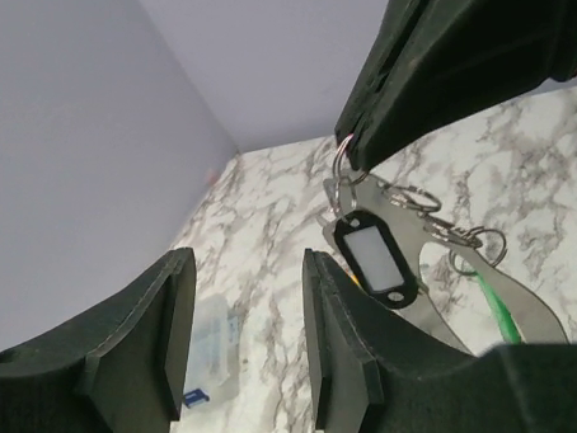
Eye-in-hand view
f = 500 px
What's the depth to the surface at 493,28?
16.3 centimeters
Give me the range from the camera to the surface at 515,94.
18.7 centimeters
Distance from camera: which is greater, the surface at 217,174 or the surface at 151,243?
the surface at 217,174
